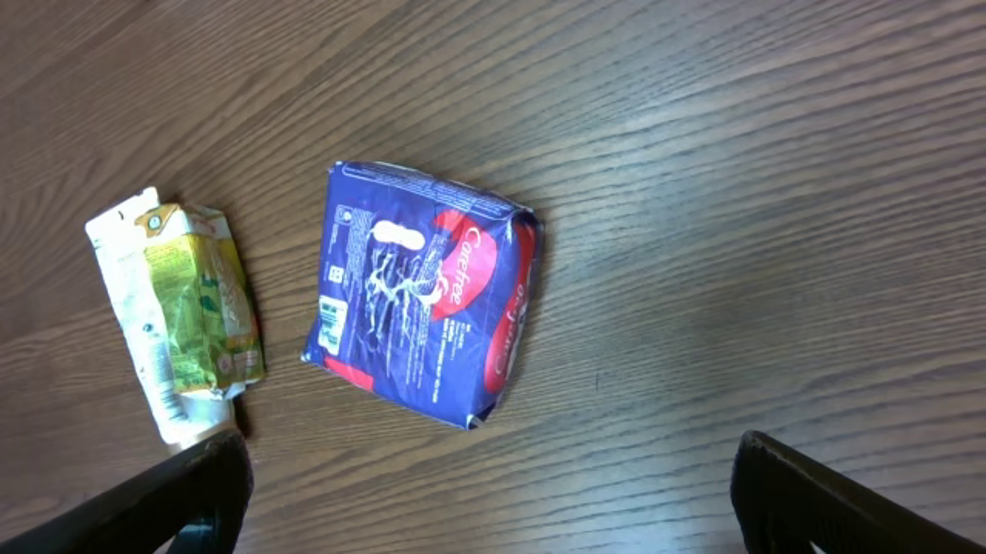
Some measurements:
Prompt: How far is the purple packet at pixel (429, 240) from where the picture was taken (cm)?
Response: 26.2 centimeters.

Prompt: Is the purple packet left or right of the robot hand?
Response: Left.

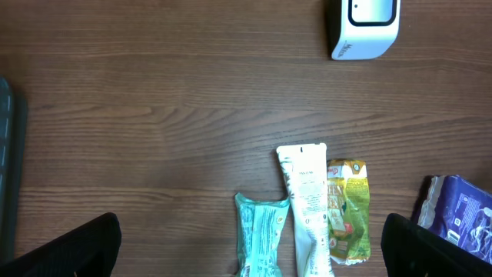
Prompt: How far is the purple packet from where the picture was taken (cm)?
Response: 33.3 centimeters.

Prompt: Is the purple packet left or right of the robot hand?
Response: Right.

